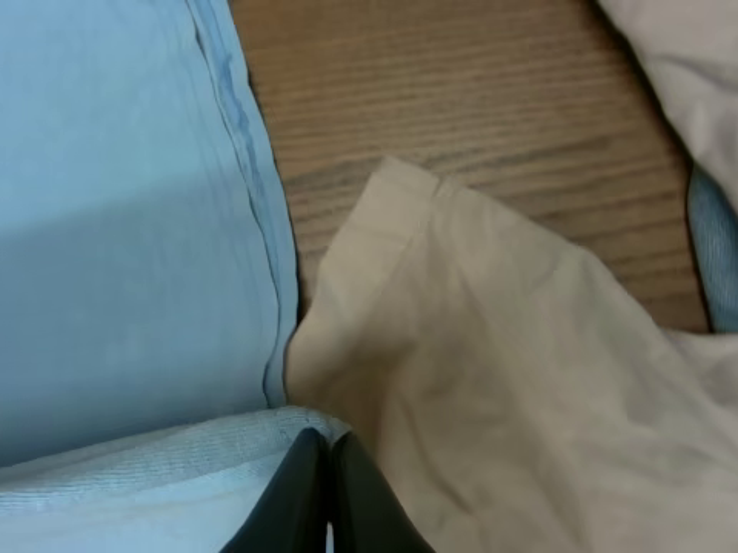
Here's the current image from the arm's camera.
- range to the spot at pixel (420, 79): 0.218m
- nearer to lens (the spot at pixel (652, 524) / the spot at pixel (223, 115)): the spot at pixel (652, 524)
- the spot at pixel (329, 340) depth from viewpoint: 0.216m
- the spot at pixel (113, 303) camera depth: 0.232m
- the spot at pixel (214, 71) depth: 0.228m
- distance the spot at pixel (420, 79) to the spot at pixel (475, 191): 0.055m
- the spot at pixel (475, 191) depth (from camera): 0.214m
